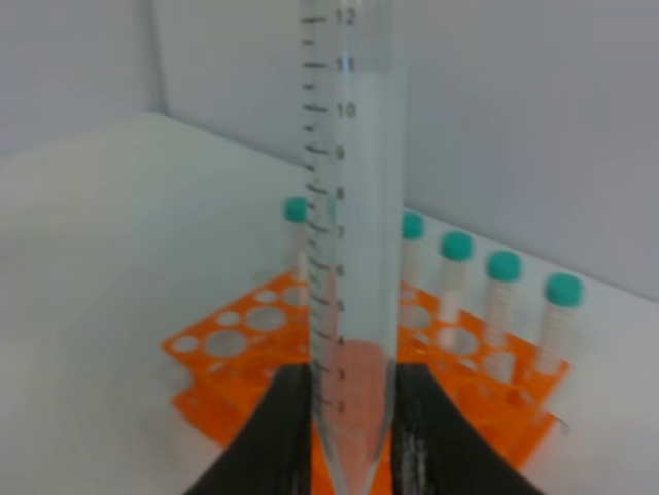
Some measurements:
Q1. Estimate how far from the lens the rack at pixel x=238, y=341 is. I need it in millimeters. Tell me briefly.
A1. 493 mm, roughly.

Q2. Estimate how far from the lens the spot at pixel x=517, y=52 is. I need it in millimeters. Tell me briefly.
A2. 585 mm, roughly.

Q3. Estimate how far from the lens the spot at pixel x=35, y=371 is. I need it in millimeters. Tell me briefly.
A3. 484 mm, roughly.

